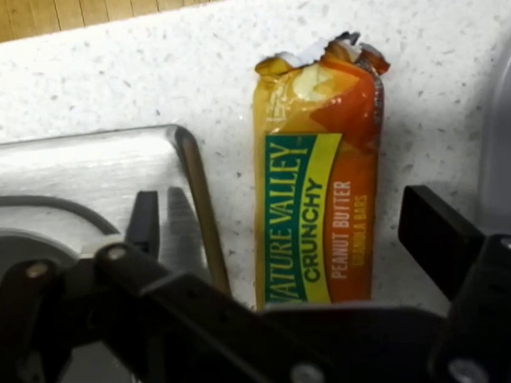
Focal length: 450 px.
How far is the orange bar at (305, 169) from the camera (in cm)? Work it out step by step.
True size: about 4.0 cm
Endpoints: (254, 170), (377, 168)
Size in the image = sqrt((377 - 254)^2 + (170 - 168)^2) = 123 px
Distance from the camera = focal length * true size / size in the image = 450 * 4.0 / 123 = 14.6 cm
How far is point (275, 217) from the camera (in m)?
0.15
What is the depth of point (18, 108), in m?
0.18
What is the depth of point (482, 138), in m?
0.15
